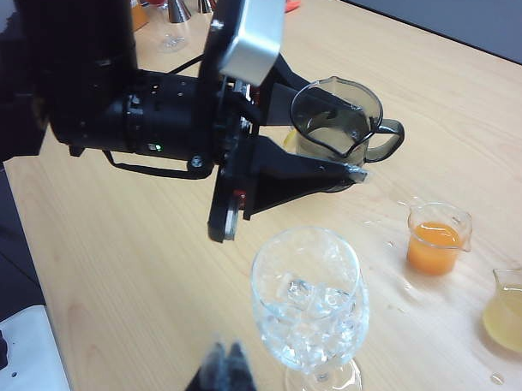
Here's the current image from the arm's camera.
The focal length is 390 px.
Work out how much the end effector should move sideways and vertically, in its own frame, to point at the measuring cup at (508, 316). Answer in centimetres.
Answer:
right by 22.7, down by 19.6
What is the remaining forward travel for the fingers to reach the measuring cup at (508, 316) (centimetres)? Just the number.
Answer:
19.0
